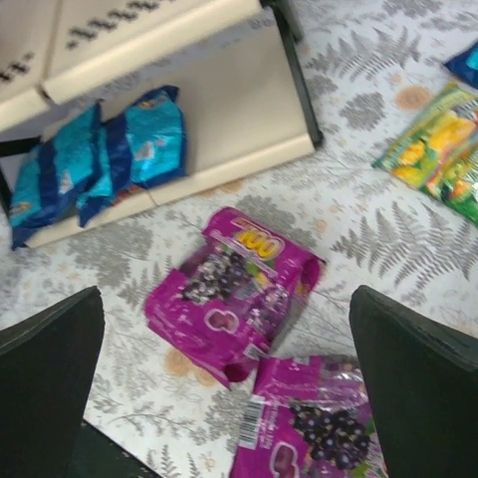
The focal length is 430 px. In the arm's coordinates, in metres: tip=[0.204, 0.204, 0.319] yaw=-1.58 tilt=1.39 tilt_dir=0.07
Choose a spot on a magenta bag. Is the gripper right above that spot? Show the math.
Magenta bag: pixel (222, 303)
Where the gripper would land: (352, 404)
Error right in the picture ~ -0.115 m
Error up in the picture ~ 0.103 m
Picture right, in the arm's axes = (cos(yaw), sin(yaw)) = (cos(-1.58), sin(-1.58)) = (-0.009, -1.000)
Picture up, in the arm's axes = (-sin(yaw), cos(yaw)) = (1.000, -0.009)
Move = error right * picture right + error up * picture up = -0.115 * (-0.009, -1.000) + 0.103 * (1.000, -0.009) = (0.104, 0.114) m
Goal = tip + move = (0.204, 0.204) + (0.104, 0.114) = (0.308, 0.318) m
Distance to move = sqrt(0.104**2 + 0.114**2) = 0.154 m
Lined up (within 0.02 m)? 0.154 >= 0.02, so no
